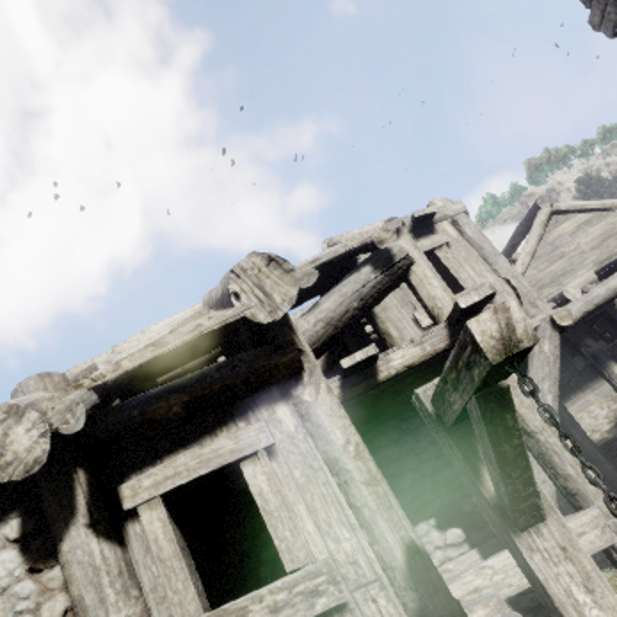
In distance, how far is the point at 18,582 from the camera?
13.2 feet

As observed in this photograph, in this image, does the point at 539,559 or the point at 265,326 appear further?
the point at 265,326

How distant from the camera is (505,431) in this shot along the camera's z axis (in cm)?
275

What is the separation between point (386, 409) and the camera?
9.17 meters

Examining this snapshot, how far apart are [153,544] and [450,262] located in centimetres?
797

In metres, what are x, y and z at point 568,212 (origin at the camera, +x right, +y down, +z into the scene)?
(8.01, -2.84, 20.01)

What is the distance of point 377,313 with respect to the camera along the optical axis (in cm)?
1021

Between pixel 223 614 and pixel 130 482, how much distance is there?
1.28 meters

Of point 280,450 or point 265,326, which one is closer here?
point 280,450

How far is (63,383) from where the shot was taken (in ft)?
15.9

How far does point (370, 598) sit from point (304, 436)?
132 centimetres

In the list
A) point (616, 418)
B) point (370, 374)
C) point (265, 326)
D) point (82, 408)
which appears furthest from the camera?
point (616, 418)

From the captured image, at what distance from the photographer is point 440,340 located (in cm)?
758

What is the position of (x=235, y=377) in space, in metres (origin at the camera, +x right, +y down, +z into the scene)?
(-0.64, 0.61, 4.79)

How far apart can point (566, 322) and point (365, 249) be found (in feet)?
13.1

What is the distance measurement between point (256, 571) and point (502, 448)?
6747mm

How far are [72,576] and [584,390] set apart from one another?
16.9 metres

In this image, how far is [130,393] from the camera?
9556mm

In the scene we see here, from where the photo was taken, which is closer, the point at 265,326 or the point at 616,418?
the point at 265,326

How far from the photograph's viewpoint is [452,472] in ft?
29.7

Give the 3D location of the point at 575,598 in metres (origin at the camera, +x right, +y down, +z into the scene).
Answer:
(1.33, 1.48, 2.93)

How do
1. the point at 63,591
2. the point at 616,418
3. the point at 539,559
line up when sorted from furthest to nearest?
the point at 616,418, the point at 63,591, the point at 539,559

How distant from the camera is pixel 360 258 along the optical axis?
1063cm
